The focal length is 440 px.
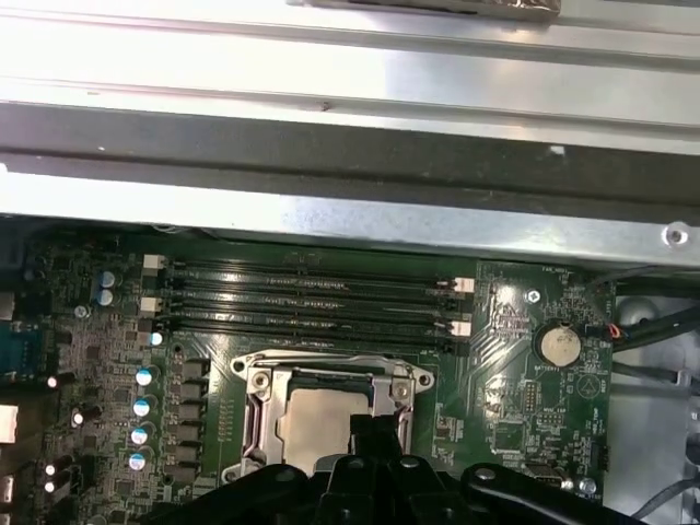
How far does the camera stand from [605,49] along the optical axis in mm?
248

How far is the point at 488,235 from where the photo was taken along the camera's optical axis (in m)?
0.072

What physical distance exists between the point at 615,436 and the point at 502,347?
85 mm

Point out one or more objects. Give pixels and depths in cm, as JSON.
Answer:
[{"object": "cover", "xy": [257, 384], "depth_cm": 21.2}, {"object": "coin battery", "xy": [555, 345], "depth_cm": 21.4}, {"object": "cpu", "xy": [311, 421], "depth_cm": 21.0}]

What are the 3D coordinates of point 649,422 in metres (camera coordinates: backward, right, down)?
(-0.234, 0.164, 0.085)

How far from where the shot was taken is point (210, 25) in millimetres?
248

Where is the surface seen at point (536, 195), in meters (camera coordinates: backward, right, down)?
(-0.072, 0.032, -0.012)

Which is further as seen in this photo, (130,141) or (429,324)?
(429,324)

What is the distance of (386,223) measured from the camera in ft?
0.236

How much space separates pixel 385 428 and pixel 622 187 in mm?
104

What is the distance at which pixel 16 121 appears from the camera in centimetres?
7.0

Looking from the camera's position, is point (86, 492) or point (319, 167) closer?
point (319, 167)

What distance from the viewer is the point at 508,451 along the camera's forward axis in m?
0.219

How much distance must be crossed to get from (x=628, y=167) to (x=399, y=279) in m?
0.149

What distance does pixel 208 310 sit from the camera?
217 millimetres

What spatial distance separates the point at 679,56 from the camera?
0.809ft

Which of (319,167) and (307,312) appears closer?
(319,167)

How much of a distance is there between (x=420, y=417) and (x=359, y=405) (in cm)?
3.4
